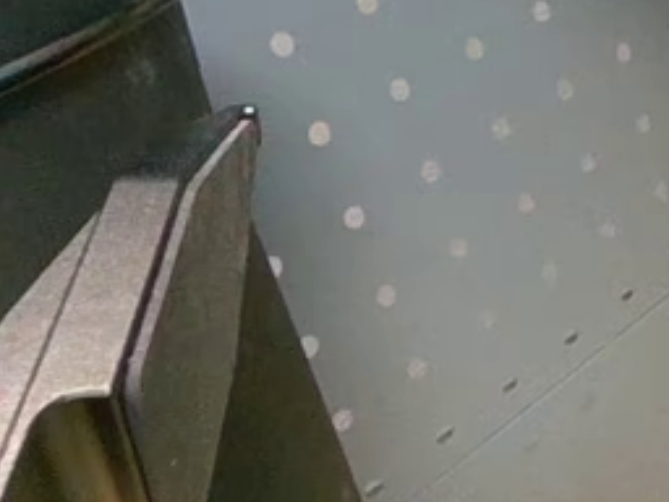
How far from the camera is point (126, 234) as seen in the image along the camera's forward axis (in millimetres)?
101

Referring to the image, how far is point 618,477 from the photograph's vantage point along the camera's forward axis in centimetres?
34.9

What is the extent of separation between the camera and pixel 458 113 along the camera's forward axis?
0.276 metres

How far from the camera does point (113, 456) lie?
90mm

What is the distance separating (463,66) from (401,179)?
35 millimetres

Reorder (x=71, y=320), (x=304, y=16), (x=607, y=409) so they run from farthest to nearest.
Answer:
(x=607, y=409)
(x=304, y=16)
(x=71, y=320)

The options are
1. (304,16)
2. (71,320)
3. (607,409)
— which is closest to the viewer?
(71,320)

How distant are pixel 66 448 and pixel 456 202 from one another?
0.675 feet

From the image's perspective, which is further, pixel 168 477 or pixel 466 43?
pixel 466 43

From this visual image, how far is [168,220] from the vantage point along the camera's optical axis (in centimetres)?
10.2

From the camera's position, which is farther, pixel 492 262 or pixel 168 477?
pixel 492 262

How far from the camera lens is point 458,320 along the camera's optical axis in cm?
29.3

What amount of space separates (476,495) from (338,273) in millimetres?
90

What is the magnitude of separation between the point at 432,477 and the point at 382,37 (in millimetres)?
126

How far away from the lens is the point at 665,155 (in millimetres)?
324

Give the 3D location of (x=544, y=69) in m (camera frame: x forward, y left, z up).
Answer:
(0.288, -0.060, 0.052)

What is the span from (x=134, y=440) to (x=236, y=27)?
0.163m

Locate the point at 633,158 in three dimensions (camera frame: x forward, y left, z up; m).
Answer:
(0.316, -0.094, 0.029)

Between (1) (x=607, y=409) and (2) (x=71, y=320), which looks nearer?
(2) (x=71, y=320)

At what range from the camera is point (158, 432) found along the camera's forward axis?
0.306ft

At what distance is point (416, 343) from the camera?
0.288 m

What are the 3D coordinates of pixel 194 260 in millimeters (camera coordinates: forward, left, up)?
(105, 13, -1)

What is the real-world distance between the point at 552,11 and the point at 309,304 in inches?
4.19
